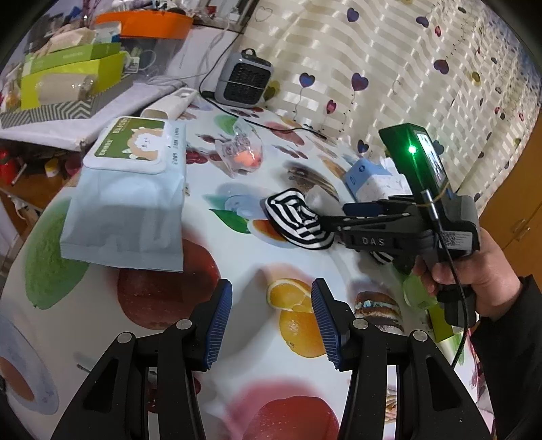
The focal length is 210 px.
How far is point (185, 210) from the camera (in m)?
0.19
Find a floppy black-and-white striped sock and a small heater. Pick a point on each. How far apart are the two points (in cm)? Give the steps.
Floppy black-and-white striped sock: pixel (290, 216), depth: about 22.3 cm
Small heater: pixel (245, 75), depth: about 36.5 cm
Offset across the image: about 33.3 cm
Depth offset = 36.5 - 22.3 = 14.2 cm
Total distance = sqrt(offset across the image^2 + depth offset^2) = sqrt(33.3^2 + 14.2^2) = 36.2 cm
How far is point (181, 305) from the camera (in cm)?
13.4
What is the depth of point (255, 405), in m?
0.11
